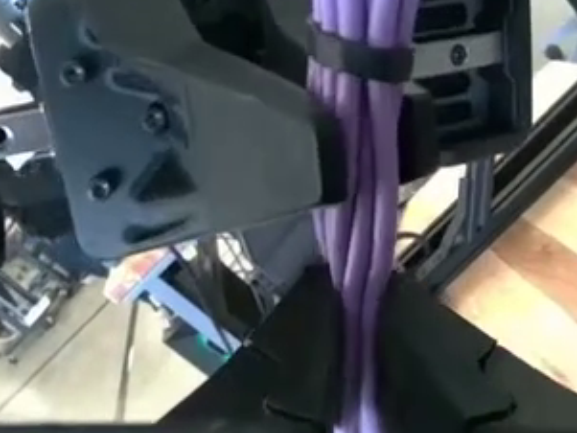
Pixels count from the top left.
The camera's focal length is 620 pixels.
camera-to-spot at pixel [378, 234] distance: 9 cm
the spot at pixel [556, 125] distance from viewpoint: 62 cm
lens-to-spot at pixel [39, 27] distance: 12 cm
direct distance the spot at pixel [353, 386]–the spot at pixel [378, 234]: 2 cm
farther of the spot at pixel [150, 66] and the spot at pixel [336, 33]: The spot at pixel [150, 66]
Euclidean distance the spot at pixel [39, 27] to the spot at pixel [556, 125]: 60 cm
